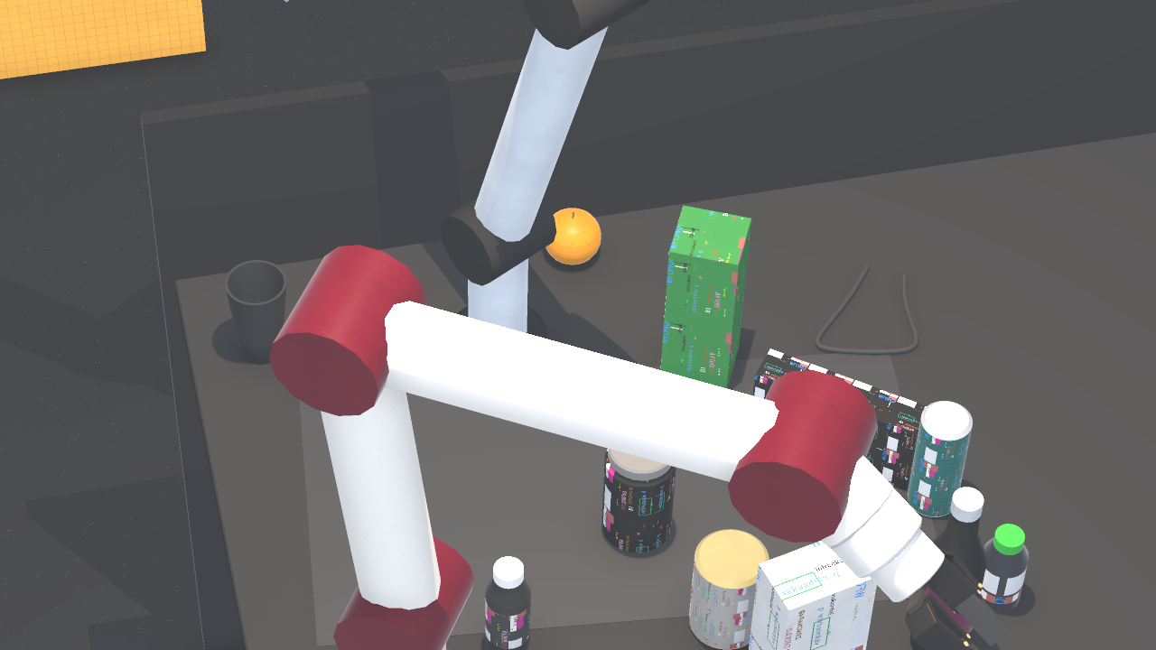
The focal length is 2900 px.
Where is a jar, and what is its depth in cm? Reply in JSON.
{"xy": [637, 501], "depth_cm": 293.6}
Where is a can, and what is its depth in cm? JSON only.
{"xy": [725, 588], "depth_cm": 284.7}
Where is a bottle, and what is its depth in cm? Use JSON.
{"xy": [1004, 568], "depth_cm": 291.5}
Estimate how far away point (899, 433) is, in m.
3.011
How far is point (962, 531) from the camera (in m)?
2.783
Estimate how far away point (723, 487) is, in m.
3.067
